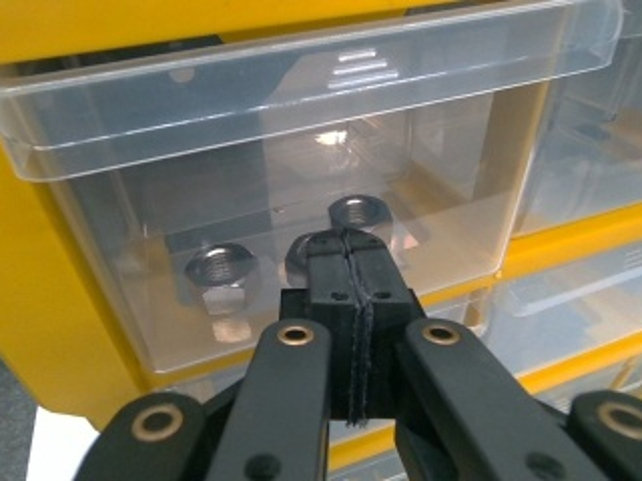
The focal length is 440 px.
What's the depth to the spot at x=15, y=283? Answer in a sentence.
Judging by eye, the spot at x=15, y=283 is 84 mm from the camera.
Of the spot at x=229, y=23 and the spot at x=79, y=351, which has the smaller depth? Answer in a sentence.
Looking at the spot at x=229, y=23 and the spot at x=79, y=351, what sits nearer the lens is the spot at x=229, y=23.
How much distance separates the camera from the spot at x=378, y=325? Answer in a sentence.
Looking through the camera, the spot at x=378, y=325 is about 85 mm away.
distance camera the spot at x=610, y=27
Answer in a sentence.
The range from the camera to the spot at x=610, y=27 is 99 mm.
The spot at x=528, y=89 — depth? Answer in a sentence.
The camera sees the spot at x=528, y=89 at a depth of 118 mm.
